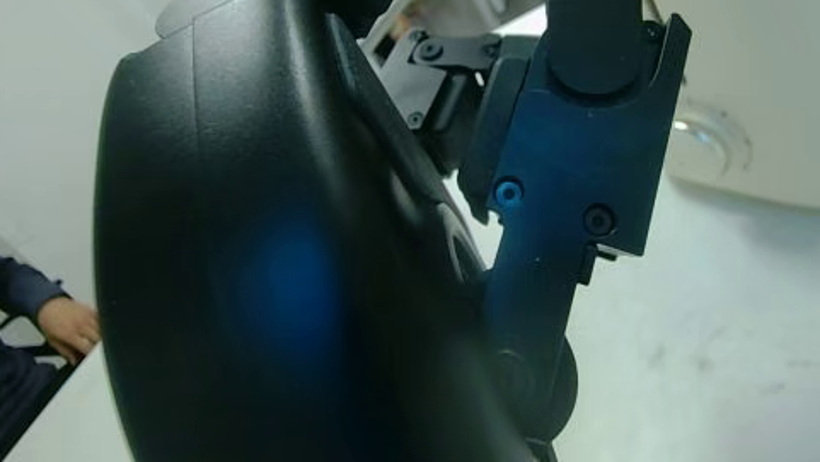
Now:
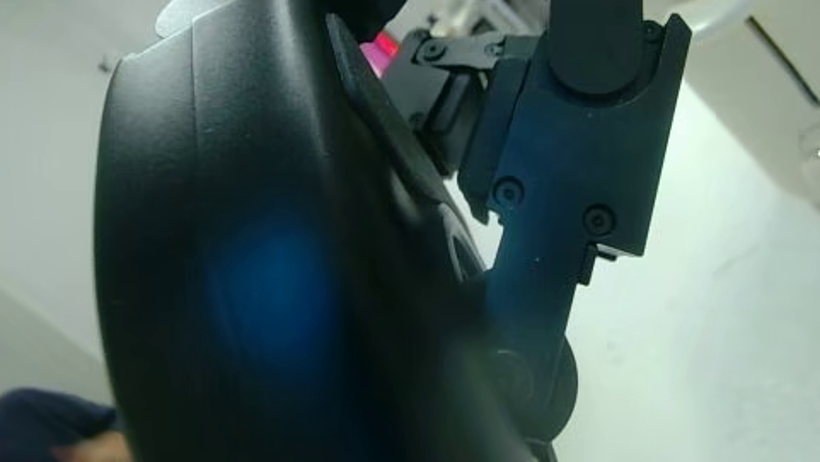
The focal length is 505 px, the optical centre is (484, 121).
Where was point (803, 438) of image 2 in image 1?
[601, 356]
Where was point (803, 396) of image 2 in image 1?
[612, 324]
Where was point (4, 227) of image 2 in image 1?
out of view
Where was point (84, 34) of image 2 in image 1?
out of view
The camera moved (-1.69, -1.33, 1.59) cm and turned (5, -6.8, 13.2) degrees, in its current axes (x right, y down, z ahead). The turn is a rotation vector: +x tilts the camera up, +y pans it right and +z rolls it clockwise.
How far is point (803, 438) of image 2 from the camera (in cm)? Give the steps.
Same point in image 1: (601, 356)
Lens distortion: small
Without the rotation = (601, 356) rotated by (-5, 6.8, -13.2) degrees = (734, 380)
Shift in x = 734 - 803 = -69 px
Pixels from centre = 734 - 484 = 250 px
Depth = (focal length × move right - pixels from centre × move ahead) / shift = (505 × (-1.69) - 250 × 1.59) / (-69) = (-853.45 - 397.5) / (-69) = -1250.95 / (-69) = 18.1 cm
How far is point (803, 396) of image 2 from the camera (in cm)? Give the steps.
Same point in image 1: (612, 324)
Lens distortion: small
Without the rotation = (612, 324) rotated by (-5, 6.8, -13.2) degrees = (737, 342)
Shift in x = 737 - 803 = -66 px
Pixels from centre = 737 - 484 = 253 px
Depth = (focal length × move right - pixels from centre × move ahead) / shift = (505 × (-1.69) - 253 × 1.59) / (-66) = (-853.45 - 402.27) / (-66) = -1255.72 / (-66) = 19.0 cm
